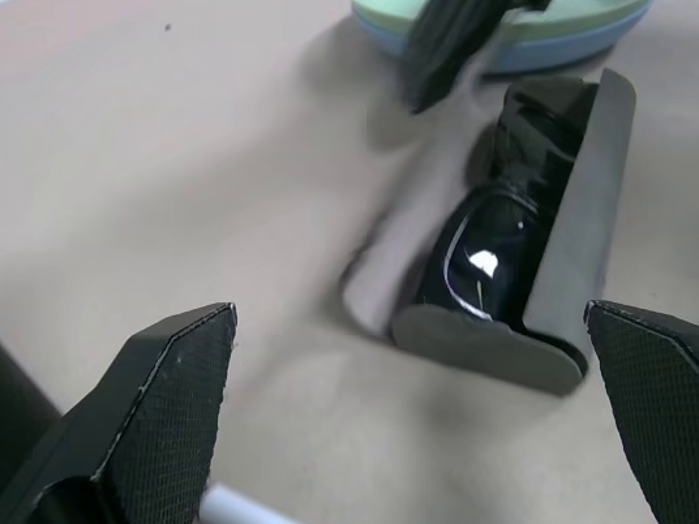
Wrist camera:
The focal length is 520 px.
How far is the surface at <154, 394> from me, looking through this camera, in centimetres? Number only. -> 6.8
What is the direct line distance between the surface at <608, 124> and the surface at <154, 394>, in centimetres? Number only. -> 19.2
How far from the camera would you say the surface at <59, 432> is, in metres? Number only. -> 0.062
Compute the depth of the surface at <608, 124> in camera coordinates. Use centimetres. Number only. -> 19.5
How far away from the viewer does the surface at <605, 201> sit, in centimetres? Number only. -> 17.1
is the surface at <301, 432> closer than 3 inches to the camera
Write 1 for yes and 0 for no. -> 0
